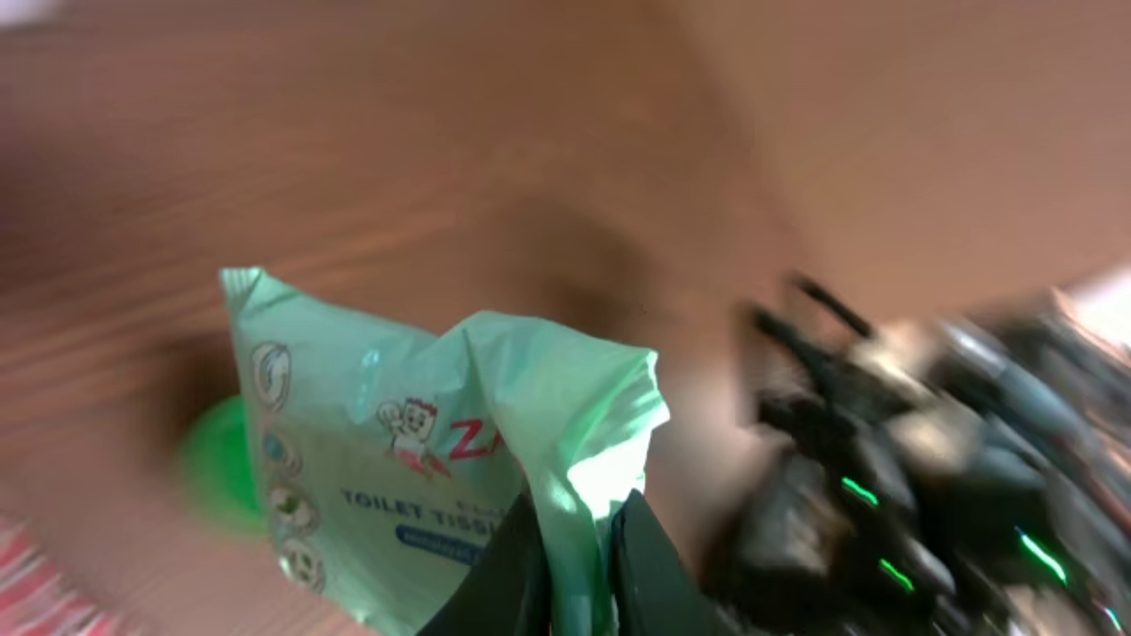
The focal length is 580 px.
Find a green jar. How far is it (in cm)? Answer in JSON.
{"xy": [221, 467], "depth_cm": 29.8}
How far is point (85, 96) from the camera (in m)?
0.32
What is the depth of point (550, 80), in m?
0.60
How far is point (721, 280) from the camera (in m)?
0.70
